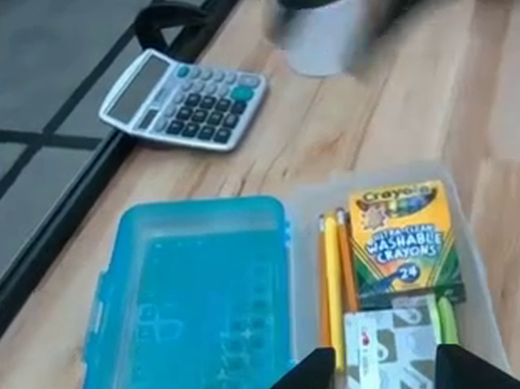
1. Leaving out the nearer of the green-white block at 392,363 and the grey calculator to the camera, is the green-white block at 392,363 the one left?
no
2. In the camera image, is it false that the green-white block at 392,363 isn't on the grey calculator's right?
yes
3. If I nudge the green-white block at 392,363 closer to the grey calculator, which way does it travel in the photo, left or right?
left
4. Applying a synthetic depth-of-field filter focused right near the lens, which would lose more detail, the grey calculator or the green-white block at 392,363?
the grey calculator
5. If this picture were rotated 90 degrees clockwise, which of the green-white block at 392,363 or the grey calculator would be further left?
the green-white block
